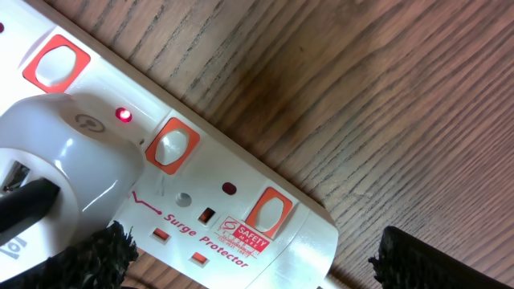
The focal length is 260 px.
How far should the hand move laterally to line up with the red-framed rocker switch @ 171,144?
A) right by 36 mm
B) left by 36 mm
B
Need the left-right offset of the small red lamp @ 124,115 wrt the fingertips.
A) left by 55 mm
B) right by 55 mm
A
depth of the charger plug @ 65,173
A) 23 mm
B) 75 mm
C) 41 mm
D) 12 mm
B
Say the depth of the red-framed rocker switch @ 171,144.
A) 78 mm
B) 114 mm
B
